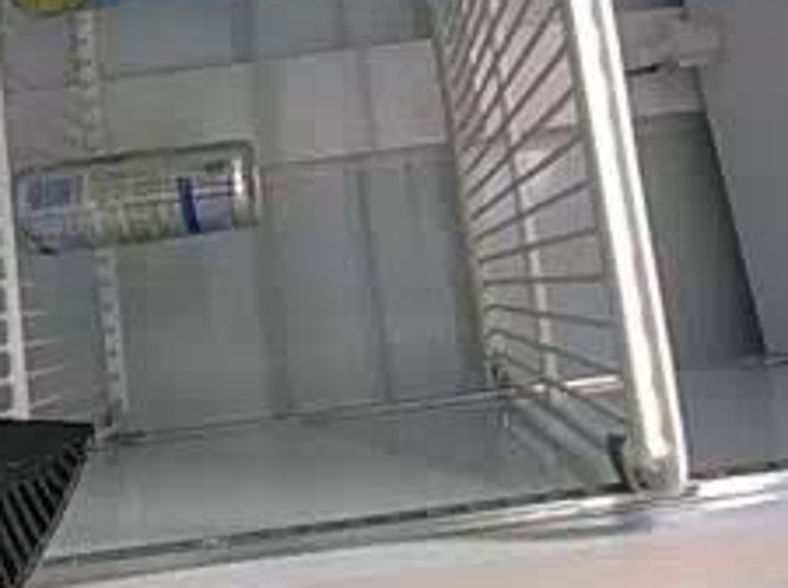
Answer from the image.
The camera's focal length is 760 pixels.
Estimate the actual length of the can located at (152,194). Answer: 5 in
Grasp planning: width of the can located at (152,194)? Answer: 2 in
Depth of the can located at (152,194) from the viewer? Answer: 17 in
